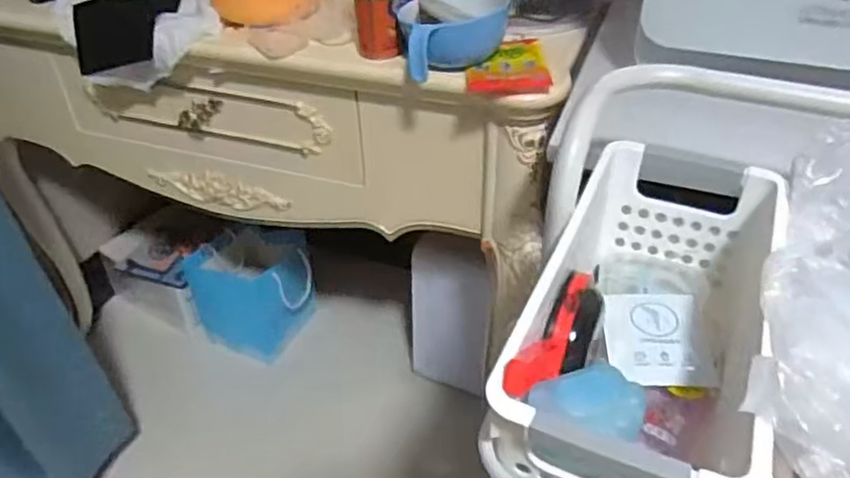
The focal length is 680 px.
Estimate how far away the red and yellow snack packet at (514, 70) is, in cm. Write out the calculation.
Opposite edges: (465, 73), (548, 67)
Real span ≈ 9.4 cm
Span in pixels = √((548 - 465)² + (73 - 67)²) = 83 px
Distance from the camera = focal length · real span / span in pixels = 680 · 9.4 / 83 = 77.0 cm
